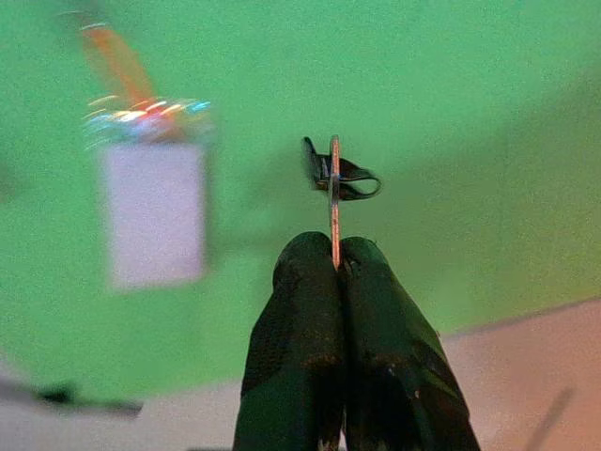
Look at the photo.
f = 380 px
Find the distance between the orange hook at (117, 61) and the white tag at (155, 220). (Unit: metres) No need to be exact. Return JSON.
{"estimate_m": 0.09}
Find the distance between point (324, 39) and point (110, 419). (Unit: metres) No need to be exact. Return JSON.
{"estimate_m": 0.39}
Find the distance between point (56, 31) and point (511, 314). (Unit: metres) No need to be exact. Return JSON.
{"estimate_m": 0.40}
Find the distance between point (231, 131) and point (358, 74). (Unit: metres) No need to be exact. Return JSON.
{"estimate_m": 0.08}
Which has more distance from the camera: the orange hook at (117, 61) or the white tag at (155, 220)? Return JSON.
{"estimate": "white tag"}
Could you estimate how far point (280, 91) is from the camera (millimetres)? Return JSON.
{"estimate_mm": 222}
